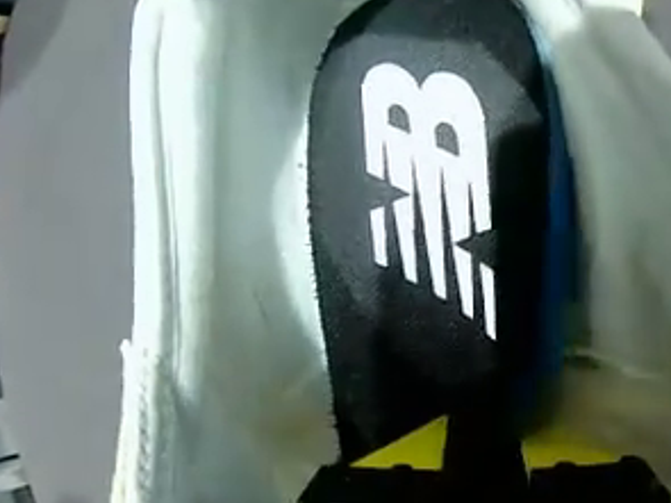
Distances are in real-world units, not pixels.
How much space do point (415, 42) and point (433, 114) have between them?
0.061 feet

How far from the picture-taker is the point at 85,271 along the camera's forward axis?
0.22 meters

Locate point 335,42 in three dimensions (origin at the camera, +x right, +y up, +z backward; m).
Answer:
(-0.002, 0.051, -0.113)

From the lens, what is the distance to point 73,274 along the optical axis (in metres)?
0.23

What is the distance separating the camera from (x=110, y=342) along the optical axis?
8.29 inches

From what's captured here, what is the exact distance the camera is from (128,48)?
0.22 metres

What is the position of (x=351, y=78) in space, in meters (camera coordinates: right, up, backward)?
(0.002, 0.041, -0.112)

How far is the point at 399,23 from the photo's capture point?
0.346 feet

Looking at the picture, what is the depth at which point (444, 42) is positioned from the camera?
0.332 ft

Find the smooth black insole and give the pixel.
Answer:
(431, 199)

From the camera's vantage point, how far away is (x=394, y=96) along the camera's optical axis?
10.7 centimetres

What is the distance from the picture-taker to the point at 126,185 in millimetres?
208
